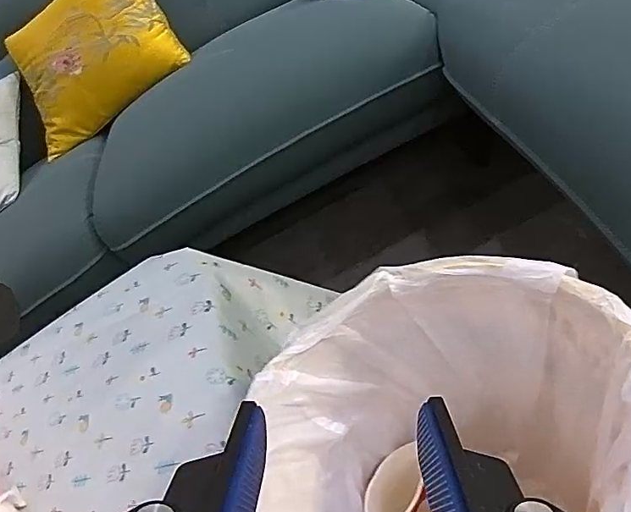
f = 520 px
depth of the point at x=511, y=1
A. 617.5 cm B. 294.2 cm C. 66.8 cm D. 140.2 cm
C
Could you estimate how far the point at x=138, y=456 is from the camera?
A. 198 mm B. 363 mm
B
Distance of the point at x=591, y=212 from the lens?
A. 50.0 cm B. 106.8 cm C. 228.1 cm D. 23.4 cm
A
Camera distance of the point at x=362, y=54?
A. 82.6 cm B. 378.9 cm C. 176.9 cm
A
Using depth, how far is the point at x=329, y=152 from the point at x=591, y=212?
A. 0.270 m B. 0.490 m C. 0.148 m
B
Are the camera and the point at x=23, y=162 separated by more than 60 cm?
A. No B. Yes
B
